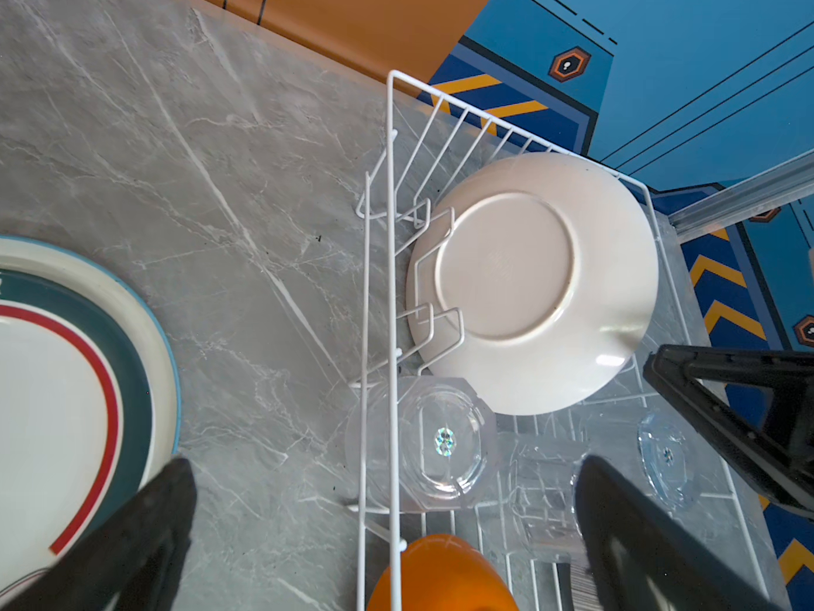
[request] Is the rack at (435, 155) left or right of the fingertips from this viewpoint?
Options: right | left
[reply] right
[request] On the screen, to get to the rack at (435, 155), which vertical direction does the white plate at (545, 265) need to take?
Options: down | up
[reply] up
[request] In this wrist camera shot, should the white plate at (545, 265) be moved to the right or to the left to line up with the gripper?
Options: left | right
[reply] left
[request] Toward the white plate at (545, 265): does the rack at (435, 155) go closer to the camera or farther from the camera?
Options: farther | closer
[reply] closer
